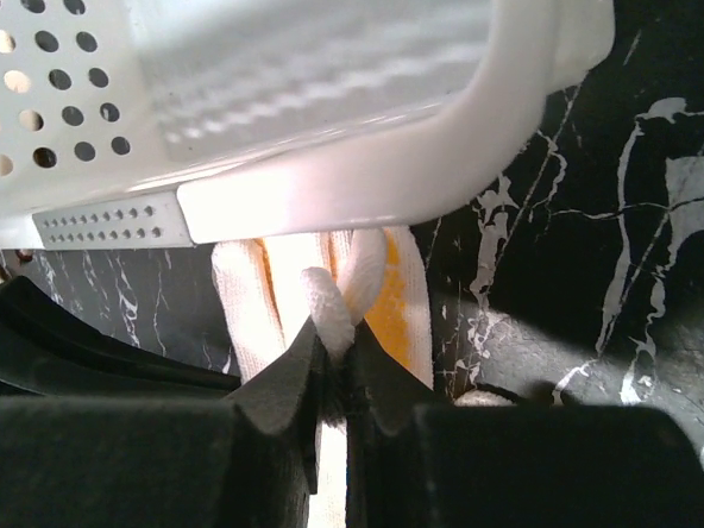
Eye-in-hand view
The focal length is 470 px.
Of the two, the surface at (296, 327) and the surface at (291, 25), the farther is the surface at (296, 327).
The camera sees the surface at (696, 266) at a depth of 10.9 cm.
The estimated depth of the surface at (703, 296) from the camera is 11.0 cm.
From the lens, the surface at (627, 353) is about 12.6 cm away.
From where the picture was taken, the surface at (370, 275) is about 14.4 cm away.
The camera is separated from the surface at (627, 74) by 10.5 cm.
